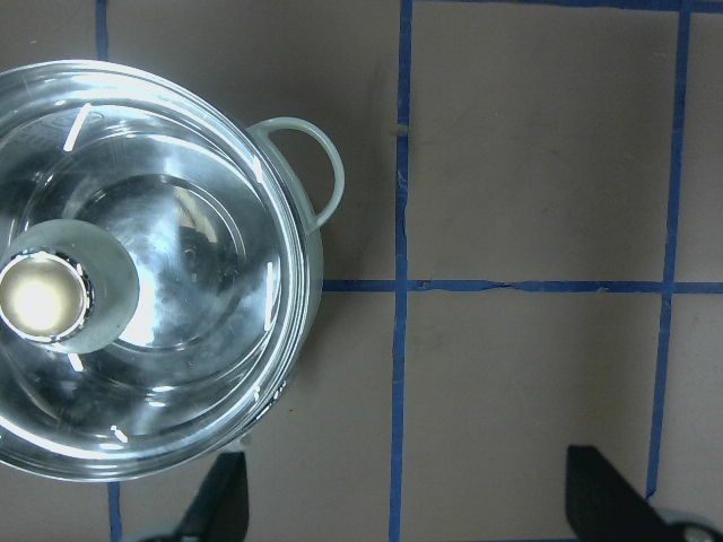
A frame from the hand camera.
Depth order question: does pixel (488, 413) come after pixel (8, 209) going away from the camera? Return a boolean. True
Distance of pixel (172, 363) from camera < 0.2 m? Return a boolean. False
What distance separates pixel (697, 259) from the camera? 0.451 m
I'd like the distance from the camera to pixel (253, 29). 0.413 m
